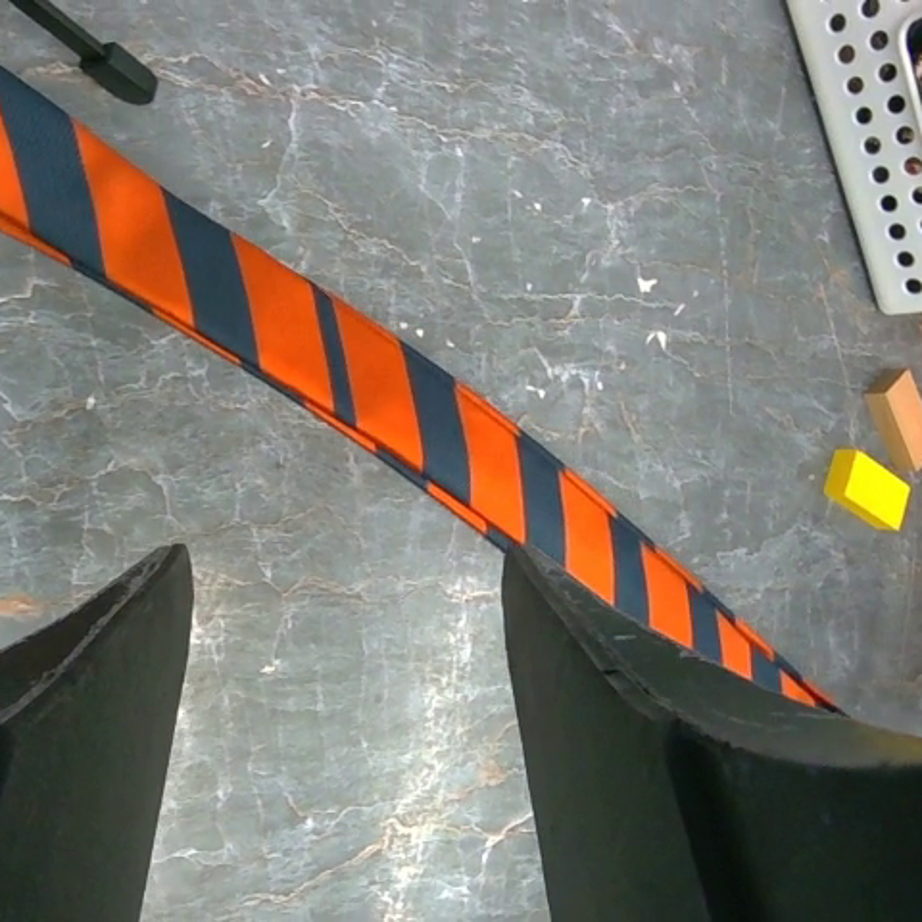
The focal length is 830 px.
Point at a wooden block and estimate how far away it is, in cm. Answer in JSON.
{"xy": [896, 404], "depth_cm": 42.4}
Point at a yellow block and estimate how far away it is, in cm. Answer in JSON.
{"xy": [867, 488], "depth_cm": 41.4}
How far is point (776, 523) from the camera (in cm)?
40.1
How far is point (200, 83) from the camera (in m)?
0.269
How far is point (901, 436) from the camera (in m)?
0.428
